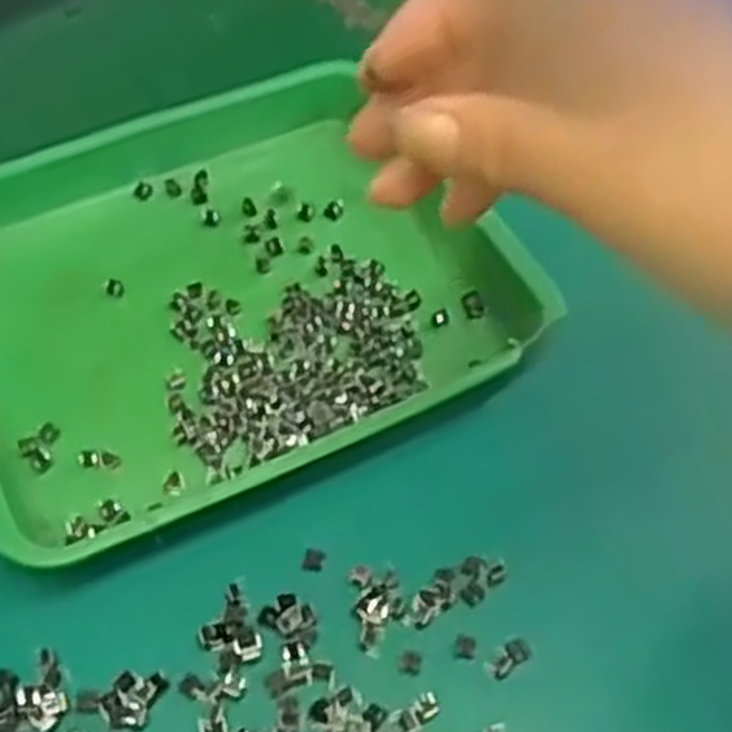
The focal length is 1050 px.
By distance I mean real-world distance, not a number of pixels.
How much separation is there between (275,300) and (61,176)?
0.108 metres

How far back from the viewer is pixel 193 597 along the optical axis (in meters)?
0.330

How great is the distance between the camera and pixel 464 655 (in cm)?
32.4

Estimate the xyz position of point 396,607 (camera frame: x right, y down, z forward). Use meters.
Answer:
(0.010, 0.077, 0.332)

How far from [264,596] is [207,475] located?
4.9cm

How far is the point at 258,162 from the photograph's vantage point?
0.437 metres

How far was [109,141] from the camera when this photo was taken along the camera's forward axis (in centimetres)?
44.0

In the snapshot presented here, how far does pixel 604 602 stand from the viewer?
1.116 feet

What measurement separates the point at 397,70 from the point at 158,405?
0.516 feet

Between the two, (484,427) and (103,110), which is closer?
(484,427)

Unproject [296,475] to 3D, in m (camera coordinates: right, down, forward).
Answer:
(-0.023, 0.037, 0.353)

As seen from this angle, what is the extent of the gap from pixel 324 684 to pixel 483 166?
0.159 m

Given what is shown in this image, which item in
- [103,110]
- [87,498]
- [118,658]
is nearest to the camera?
[118,658]

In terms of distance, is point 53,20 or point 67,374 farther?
point 53,20

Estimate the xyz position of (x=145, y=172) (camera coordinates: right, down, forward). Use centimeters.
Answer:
(-9.1, -7.9, 43.3)

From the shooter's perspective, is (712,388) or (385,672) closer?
(385,672)

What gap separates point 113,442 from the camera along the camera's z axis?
1.189ft

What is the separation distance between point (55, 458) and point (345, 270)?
0.432ft

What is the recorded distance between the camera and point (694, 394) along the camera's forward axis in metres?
0.373

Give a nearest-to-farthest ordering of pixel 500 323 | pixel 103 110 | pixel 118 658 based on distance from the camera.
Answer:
1. pixel 118 658
2. pixel 500 323
3. pixel 103 110

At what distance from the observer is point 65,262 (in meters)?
0.405

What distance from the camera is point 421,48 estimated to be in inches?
10.56

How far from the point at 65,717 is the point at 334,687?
0.081 meters
